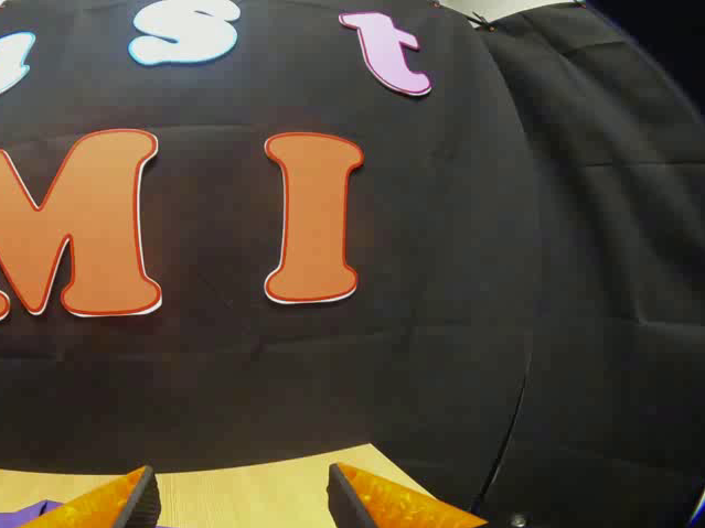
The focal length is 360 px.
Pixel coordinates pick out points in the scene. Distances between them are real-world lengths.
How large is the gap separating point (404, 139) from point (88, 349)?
66.6cm

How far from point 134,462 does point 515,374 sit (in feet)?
2.941

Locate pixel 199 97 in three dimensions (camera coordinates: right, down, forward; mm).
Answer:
(-199, -294, 444)

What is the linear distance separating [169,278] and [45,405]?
1.086ft

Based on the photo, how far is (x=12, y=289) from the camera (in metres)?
0.322

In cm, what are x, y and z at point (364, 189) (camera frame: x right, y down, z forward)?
(2.6, -14.1, 58.5)

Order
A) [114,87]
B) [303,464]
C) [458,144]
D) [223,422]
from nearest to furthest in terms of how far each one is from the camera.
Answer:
[114,87] → [223,422] → [303,464] → [458,144]

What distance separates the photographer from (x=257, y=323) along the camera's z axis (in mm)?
524

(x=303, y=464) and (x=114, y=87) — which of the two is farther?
(x=303, y=464)

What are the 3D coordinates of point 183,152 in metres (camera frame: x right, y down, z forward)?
(-0.221, -0.188, 0.438)

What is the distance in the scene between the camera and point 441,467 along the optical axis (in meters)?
0.748

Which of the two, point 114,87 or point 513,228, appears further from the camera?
point 513,228

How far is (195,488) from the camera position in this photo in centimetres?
46.2

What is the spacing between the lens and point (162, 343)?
0.452 m

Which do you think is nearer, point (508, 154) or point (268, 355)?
point (268, 355)

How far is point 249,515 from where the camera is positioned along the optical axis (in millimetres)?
414

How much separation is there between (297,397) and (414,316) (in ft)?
0.913

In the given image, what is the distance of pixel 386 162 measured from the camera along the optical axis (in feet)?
1.975

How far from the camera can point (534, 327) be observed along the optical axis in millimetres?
814

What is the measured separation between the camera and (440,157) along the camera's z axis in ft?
2.176

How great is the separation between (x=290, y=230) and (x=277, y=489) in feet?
1.679

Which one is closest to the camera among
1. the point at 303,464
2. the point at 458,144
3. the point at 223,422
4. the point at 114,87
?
the point at 114,87

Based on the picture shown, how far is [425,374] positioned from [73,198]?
0.728 m
